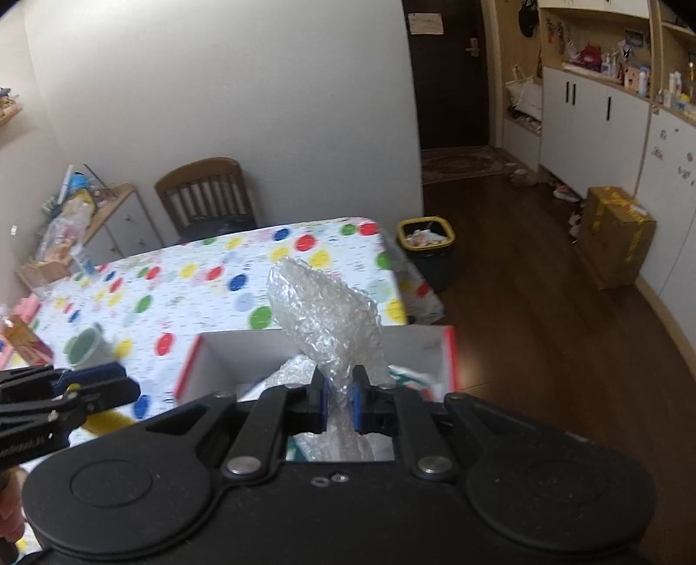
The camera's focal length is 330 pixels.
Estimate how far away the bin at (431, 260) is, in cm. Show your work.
Real span ≈ 29.3 cm
Edges: (413, 218), (449, 272)
Span in the image = √((449 − 413)² + (272 − 218)²) = 65 px
Depth = focal length × real span / span in the image = 330 × 29.3 / 65 = 148.8 cm
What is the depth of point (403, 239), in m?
1.370
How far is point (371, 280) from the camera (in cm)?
51.7
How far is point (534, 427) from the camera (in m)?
0.066
